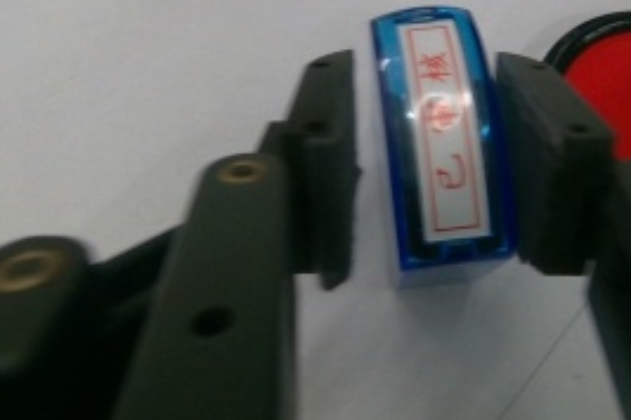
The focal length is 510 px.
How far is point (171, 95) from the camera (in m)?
0.145
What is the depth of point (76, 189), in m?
0.135
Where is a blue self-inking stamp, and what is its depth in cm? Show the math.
Position in the image: (450, 194)
Edge pixels: (387, 149), (502, 136)
Apparent span = sqrt((502 - 387)^2 + (149 - 136)^2) = 116 px
Actual span: about 2.2 cm
Depth = focal length * actual span / apparent span = 510 * 2.2 / 116 = 9.7 cm
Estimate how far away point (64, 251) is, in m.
0.061
